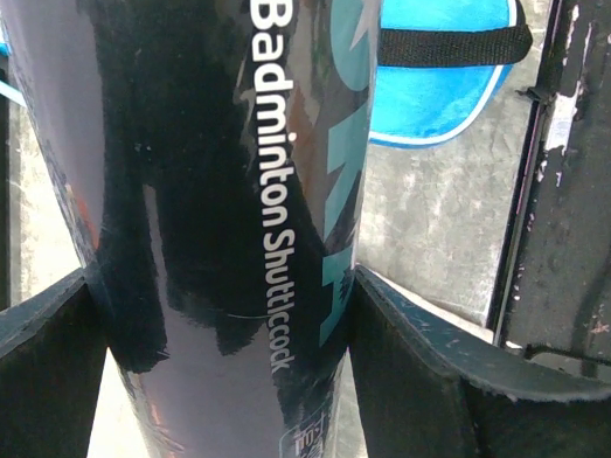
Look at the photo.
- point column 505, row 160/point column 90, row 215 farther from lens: point column 505, row 160
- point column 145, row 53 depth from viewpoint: 7.1 cm
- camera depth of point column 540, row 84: 27.8 cm
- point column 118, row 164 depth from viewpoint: 8.2 cm
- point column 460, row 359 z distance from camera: 8.5 cm
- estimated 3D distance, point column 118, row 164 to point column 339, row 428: 25.5 cm
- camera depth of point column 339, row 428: 29.8 cm
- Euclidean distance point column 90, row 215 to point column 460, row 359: 7.0 cm
